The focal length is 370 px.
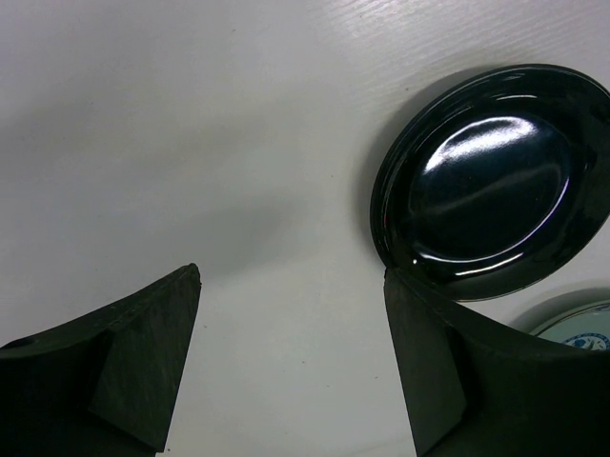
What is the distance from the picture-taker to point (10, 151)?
7.86 inches

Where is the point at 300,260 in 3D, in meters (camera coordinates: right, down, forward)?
(-0.005, 0.021, 0.250)

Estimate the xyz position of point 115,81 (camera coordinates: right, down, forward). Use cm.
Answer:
(-9.7, -7.4, 18.6)

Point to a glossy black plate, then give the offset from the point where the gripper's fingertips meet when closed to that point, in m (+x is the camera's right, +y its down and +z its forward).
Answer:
(490, 181), offset (0.115, -0.047, 0.072)

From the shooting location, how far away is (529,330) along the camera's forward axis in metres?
0.299

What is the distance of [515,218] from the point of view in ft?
0.771

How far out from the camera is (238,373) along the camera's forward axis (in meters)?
0.301

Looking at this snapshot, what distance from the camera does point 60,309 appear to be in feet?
0.835

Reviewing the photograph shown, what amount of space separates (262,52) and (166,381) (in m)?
0.154

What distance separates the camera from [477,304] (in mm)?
281

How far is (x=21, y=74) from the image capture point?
18.2 cm

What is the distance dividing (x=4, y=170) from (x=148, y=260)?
91 millimetres

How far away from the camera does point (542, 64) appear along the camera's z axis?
182 mm

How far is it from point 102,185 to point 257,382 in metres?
0.195

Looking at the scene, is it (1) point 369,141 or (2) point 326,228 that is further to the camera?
(2) point 326,228

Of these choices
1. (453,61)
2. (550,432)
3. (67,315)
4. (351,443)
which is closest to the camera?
(550,432)

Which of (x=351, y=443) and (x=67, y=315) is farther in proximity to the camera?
(x=351, y=443)
